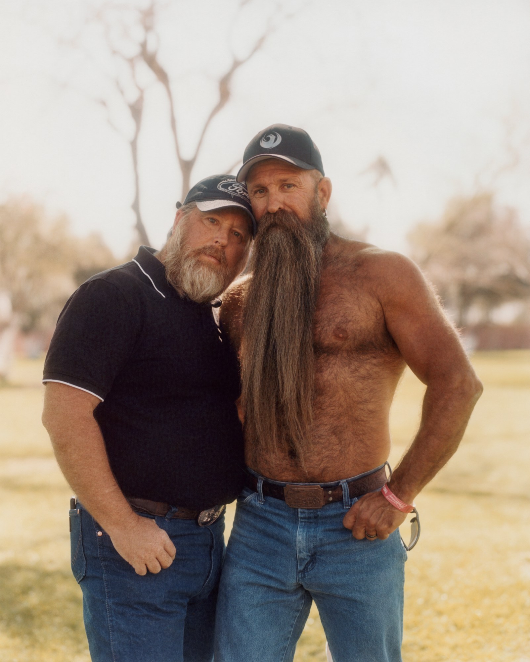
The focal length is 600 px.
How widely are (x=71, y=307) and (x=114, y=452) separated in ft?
2.07

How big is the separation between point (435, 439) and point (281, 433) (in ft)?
2.22

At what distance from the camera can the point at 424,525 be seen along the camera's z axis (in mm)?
7625

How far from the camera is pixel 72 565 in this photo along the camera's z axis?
2.59 meters

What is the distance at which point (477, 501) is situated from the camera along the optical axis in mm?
8898

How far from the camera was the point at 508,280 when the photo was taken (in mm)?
35688

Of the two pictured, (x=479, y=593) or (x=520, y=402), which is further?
(x=520, y=402)

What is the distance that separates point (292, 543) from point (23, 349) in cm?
5116

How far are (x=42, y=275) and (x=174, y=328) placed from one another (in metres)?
28.6

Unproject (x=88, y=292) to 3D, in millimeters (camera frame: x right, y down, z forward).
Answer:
(-719, -158, 2443)

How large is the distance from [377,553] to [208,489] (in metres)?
0.81

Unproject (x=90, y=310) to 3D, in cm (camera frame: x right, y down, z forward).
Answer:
(-70, -8, 239)

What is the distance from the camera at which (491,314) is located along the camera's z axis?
57.5m

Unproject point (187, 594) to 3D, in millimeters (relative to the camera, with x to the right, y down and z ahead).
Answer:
(-342, 1158, 2641)

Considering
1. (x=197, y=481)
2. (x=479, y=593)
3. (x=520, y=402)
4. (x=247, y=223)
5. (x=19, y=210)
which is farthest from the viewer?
(x=19, y=210)

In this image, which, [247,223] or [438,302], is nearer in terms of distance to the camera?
[438,302]

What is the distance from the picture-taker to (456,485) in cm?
994

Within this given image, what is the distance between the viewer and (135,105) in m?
10.9

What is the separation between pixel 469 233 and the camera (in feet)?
98.2

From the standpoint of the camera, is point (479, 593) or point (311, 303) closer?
point (311, 303)

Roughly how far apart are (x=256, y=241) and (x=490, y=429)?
47.1ft

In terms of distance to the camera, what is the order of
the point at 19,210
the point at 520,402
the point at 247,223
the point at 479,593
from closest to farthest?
1. the point at 247,223
2. the point at 479,593
3. the point at 520,402
4. the point at 19,210

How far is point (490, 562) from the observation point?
6.12 m
